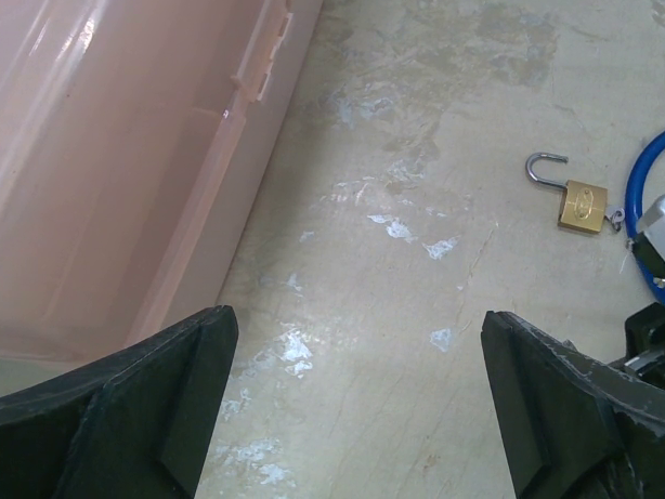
the depth move for the shackle near (545, 168) to reach the pink bin near (78, 142), relative to the camera, is closer
The shackle near (545, 168) is, relative to the gripper in this image, on the right.
In the image, the sideways direction toward the pink bin near (78, 142) for the gripper is left.
The padlock near (581, 206) sits, compared with the pink bin near (78, 142), to the right in the photo.
Distance to the camera of the pink bin near (78, 142), compared with the padlock near (581, 206): closer.
